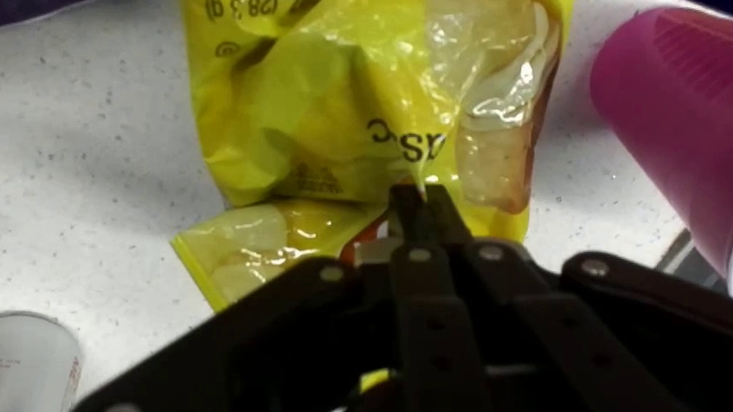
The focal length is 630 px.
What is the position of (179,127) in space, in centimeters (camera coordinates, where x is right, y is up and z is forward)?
(-8.0, 3.3, 26.2)

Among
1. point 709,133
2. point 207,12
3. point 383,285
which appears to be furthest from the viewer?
point 709,133

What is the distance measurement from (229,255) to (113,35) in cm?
11.8

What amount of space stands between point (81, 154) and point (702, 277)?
329 mm

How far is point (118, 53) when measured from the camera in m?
0.241

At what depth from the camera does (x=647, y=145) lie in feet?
0.813

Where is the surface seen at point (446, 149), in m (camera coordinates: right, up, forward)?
(0.021, 0.015, 0.168)

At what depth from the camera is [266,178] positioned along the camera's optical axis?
17.5cm

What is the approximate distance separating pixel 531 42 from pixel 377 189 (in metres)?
0.056

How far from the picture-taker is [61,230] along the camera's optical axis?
27.7 cm

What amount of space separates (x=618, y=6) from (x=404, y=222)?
7.34 inches

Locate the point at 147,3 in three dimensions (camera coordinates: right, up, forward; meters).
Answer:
(-0.084, 0.078, 0.233)

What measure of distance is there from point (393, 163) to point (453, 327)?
0.238 feet

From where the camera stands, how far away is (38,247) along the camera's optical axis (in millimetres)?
279

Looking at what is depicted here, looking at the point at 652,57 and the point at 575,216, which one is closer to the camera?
the point at 652,57

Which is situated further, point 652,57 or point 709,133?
point 652,57

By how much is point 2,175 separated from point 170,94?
0.268 feet

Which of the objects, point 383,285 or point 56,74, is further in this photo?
point 56,74

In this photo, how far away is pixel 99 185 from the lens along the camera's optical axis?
0.882 feet

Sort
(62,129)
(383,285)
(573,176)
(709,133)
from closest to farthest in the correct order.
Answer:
1. (383,285)
2. (709,133)
3. (62,129)
4. (573,176)

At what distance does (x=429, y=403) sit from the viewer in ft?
0.272

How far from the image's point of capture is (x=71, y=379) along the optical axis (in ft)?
0.968

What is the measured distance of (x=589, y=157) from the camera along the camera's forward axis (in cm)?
31.9
